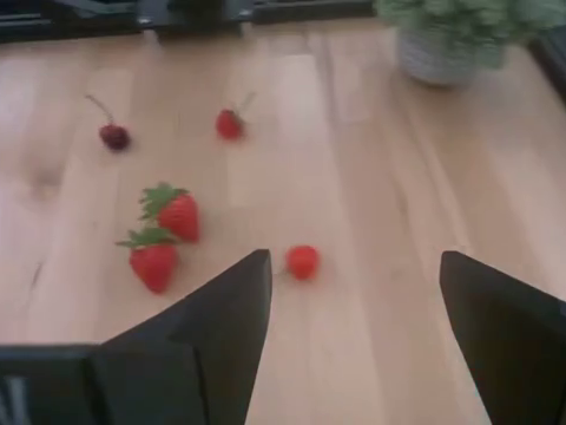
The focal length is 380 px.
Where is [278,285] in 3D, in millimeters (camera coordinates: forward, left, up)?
(284, 3, -53)

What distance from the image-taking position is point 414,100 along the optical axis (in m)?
0.38

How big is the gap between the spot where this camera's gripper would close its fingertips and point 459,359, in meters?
0.19

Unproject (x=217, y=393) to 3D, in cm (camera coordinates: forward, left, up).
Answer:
(7.1, 1.2, -3.3)

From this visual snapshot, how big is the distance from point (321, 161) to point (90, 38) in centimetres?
31.3

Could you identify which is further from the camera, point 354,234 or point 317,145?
point 317,145

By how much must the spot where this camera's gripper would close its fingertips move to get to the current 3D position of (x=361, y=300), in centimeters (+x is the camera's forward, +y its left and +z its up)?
(16.6, -3.7, -4.5)

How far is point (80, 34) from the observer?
17.53 inches

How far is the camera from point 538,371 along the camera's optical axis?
6.2cm

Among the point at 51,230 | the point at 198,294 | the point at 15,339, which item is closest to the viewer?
the point at 198,294

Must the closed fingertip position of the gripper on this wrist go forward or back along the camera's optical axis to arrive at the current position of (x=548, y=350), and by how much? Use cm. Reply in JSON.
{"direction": "back", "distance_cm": 4.8}

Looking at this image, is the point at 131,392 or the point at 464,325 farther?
the point at 464,325

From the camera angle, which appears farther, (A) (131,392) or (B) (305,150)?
(B) (305,150)

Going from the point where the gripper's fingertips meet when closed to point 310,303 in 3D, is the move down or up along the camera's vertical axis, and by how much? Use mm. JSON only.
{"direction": "down", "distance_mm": 47}

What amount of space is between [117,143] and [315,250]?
20.8cm

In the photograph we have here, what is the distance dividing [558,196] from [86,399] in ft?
1.23

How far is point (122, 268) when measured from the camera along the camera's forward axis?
29.7 centimetres

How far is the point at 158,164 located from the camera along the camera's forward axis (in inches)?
13.69

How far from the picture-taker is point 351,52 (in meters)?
0.42

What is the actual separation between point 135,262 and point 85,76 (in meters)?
0.25

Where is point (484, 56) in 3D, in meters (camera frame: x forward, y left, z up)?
(0.315, -0.173, 0.134)

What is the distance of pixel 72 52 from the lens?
437 millimetres

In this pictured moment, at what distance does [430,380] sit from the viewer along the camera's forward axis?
0.24 metres

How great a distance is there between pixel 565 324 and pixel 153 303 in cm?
26.4

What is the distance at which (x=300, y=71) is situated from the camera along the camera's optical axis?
0.41m

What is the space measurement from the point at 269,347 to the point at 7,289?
0.20m

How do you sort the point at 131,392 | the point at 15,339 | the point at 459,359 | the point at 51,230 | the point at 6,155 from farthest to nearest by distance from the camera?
the point at 6,155 → the point at 51,230 → the point at 15,339 → the point at 459,359 → the point at 131,392
